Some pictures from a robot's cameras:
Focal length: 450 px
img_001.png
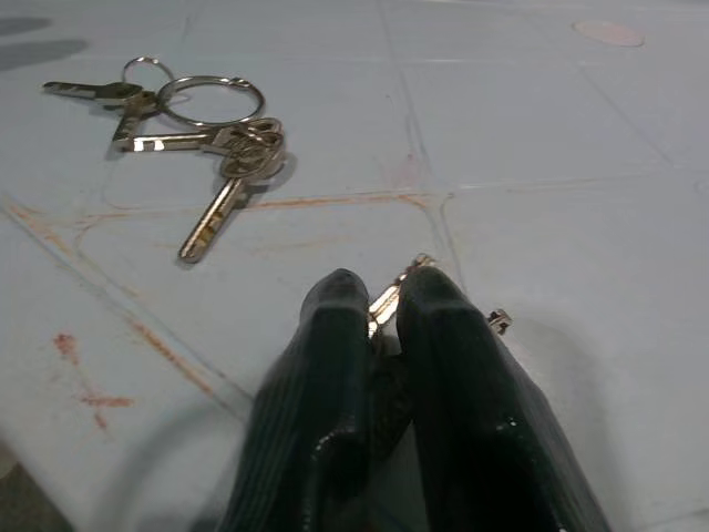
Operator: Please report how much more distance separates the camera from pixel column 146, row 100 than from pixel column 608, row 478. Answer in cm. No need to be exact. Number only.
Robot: 8
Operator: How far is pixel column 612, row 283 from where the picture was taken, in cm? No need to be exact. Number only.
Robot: 13
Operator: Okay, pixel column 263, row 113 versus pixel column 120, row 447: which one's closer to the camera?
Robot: pixel column 120, row 447
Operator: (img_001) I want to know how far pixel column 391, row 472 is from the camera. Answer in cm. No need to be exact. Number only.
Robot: 9
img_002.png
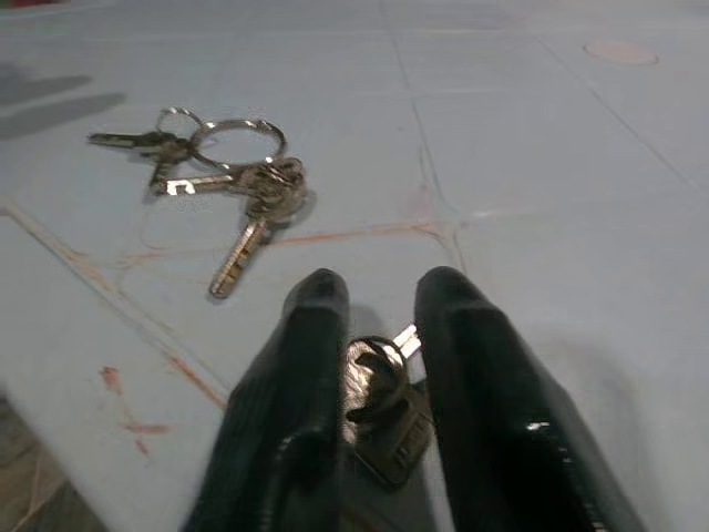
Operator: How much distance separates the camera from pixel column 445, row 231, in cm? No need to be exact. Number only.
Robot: 16
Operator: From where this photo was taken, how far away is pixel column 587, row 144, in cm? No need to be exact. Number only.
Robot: 21
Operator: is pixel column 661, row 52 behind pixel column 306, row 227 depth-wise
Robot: yes
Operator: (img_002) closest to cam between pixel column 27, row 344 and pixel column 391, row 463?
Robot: pixel column 391, row 463
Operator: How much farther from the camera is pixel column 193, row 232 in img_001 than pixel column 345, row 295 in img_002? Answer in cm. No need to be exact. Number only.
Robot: 3
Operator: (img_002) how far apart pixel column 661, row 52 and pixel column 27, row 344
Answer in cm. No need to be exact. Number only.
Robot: 39
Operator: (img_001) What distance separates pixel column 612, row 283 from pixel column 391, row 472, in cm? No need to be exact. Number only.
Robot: 9
